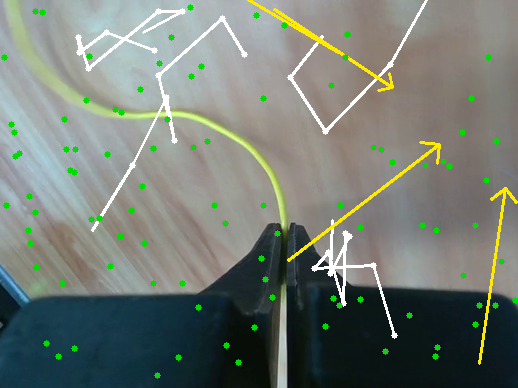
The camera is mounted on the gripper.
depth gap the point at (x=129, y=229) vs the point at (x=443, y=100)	8 centimetres
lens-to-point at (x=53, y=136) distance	20 centimetres
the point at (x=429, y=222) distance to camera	17 centimetres
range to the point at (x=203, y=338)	3 centimetres
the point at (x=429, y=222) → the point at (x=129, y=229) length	17 centimetres
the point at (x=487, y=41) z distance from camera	13 centimetres
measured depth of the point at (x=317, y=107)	16 centimetres
